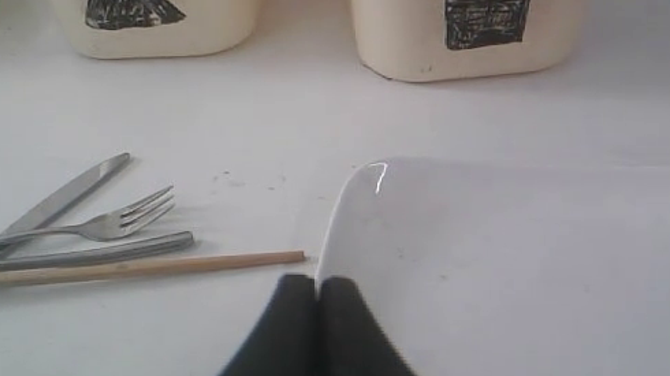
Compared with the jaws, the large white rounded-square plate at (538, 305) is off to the right.
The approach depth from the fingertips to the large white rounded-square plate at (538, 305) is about 173 mm.
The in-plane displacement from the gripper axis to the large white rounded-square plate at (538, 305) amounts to 108 mm to the right and 113 mm down.
